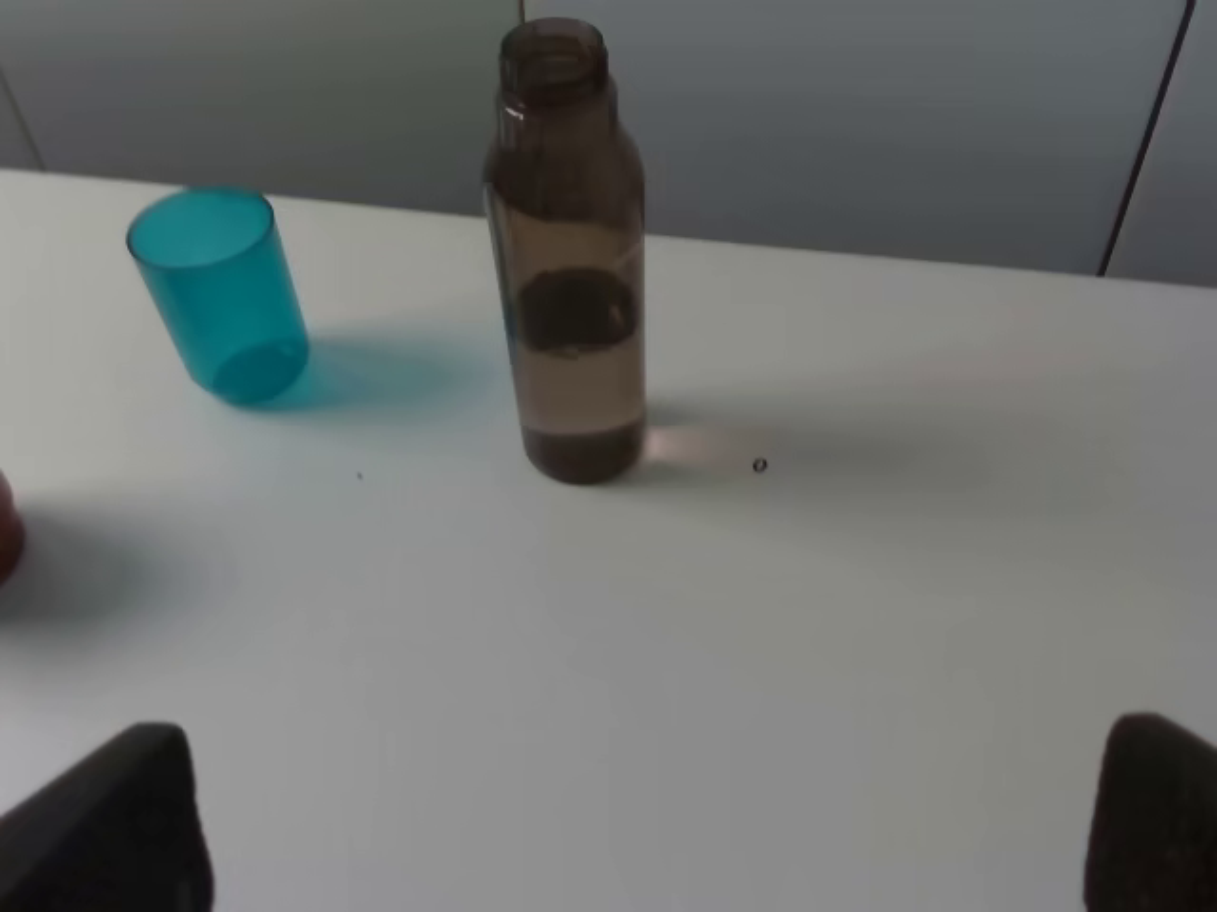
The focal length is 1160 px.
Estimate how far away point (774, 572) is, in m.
0.494
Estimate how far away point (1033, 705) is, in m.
0.451
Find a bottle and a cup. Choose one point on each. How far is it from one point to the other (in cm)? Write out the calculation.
Bottle: at (567, 285), depth ≈ 43.4 cm
Cup: at (219, 293), depth ≈ 51.6 cm
Offset in the image plane ≈ 15.7 cm
Depth offset = 51.6 - 43.4 = 8.2 cm
Distance = √(offset in the image plane² + depth offset²) = √(15.7² + 8.2²) = 17.7 cm
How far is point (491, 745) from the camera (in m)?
0.449
